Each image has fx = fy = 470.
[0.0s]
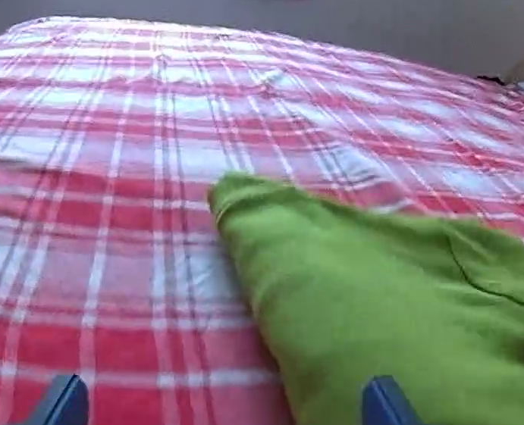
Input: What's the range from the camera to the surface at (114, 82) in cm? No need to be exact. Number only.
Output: 61
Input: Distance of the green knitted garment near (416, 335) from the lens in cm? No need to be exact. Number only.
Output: 20
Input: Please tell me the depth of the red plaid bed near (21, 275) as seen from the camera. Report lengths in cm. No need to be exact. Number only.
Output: 24
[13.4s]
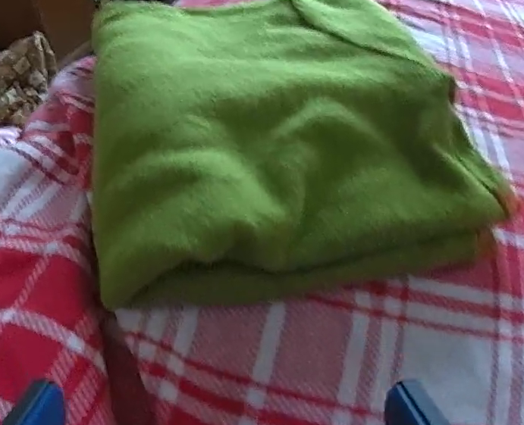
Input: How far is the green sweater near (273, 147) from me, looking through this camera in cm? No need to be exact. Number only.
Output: 22
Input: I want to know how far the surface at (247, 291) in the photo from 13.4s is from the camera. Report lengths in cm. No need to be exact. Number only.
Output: 21
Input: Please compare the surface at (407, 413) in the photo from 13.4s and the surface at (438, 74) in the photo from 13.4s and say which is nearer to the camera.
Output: surface at (407, 413) in the photo from 13.4s
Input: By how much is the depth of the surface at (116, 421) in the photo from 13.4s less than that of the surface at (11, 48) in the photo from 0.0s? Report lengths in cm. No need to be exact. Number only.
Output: 57
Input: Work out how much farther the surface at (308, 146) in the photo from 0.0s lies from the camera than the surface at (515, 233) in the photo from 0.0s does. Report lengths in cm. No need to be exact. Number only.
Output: 8
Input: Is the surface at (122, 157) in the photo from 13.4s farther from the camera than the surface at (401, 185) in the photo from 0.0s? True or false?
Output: false
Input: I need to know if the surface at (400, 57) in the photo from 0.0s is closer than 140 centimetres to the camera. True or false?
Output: false
